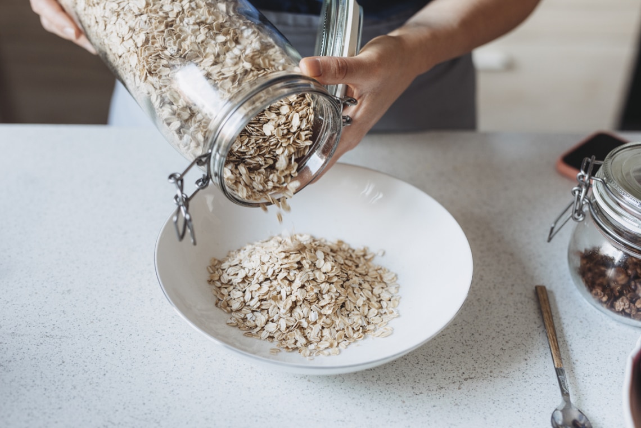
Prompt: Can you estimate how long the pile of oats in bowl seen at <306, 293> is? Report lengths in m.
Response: Roughly 0.128 meters

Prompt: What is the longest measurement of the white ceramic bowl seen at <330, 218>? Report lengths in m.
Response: Roughly 0.228 meters

